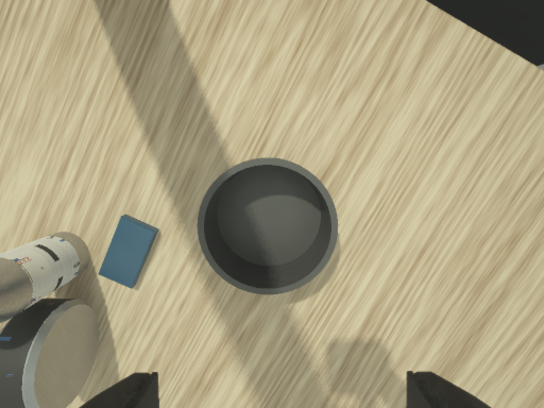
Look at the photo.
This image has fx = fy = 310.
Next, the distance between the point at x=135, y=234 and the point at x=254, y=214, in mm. Approximately 102 mm
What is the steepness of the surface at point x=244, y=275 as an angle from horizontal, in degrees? Approximately 89 deg
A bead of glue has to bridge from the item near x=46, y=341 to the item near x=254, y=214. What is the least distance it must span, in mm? Approximately 118 mm
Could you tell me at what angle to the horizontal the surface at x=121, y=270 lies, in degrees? Approximately 0 deg
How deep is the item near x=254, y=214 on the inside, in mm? Approximately 42 mm
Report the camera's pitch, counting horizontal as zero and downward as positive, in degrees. Approximately 80 deg
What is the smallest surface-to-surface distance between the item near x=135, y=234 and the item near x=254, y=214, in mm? Approximately 47 mm
